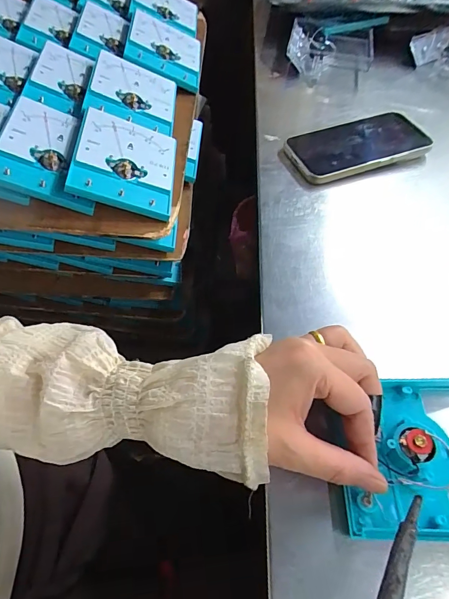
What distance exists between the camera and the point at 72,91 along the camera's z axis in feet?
1.36

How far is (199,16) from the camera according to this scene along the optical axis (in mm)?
586

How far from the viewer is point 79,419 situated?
0.741 ft

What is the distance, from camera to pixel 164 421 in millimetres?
203

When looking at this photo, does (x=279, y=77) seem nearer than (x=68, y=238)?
No

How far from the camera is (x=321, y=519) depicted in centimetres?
22.2

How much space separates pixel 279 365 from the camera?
20.6cm

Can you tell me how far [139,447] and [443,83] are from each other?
25.60 inches

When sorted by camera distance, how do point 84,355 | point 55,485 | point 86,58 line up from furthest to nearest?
point 86,58 → point 55,485 → point 84,355

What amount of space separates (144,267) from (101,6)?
0.37 m

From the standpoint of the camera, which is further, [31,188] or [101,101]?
[101,101]

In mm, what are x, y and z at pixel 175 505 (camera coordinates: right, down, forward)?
(-54, 227, 398)

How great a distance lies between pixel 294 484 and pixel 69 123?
39.5cm

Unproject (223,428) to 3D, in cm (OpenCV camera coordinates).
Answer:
(-0.1, 7.0, 19.8)

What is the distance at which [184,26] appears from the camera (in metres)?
0.55

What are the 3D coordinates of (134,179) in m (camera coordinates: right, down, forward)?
(-0.089, -0.118, 0.364)

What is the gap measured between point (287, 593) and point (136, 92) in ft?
1.58

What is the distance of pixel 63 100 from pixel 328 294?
35.3 cm

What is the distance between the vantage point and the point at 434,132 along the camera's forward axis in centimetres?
61.8

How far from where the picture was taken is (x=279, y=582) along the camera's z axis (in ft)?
0.67

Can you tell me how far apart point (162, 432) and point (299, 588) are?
118mm

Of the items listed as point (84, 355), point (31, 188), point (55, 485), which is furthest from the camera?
point (55, 485)

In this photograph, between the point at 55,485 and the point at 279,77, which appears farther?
the point at 279,77
